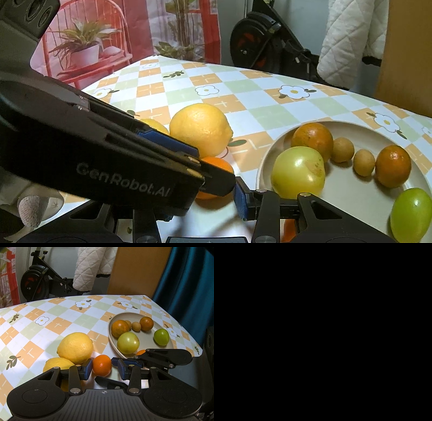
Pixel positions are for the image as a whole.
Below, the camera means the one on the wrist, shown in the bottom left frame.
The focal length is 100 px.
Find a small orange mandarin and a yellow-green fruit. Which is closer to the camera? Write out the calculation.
Small orange mandarin: pixel (102, 365), depth ≈ 16.3 cm
Yellow-green fruit: pixel (128, 343), depth ≈ 19.5 cm
Comparison: 16.3 < 19.5
Closer to the camera: small orange mandarin
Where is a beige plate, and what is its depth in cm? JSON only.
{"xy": [111, 338], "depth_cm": 23.0}
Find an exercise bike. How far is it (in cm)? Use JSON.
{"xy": [40, 283], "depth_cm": 80.3}
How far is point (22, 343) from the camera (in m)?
0.18
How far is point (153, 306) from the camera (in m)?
0.47
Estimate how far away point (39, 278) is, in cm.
74.4
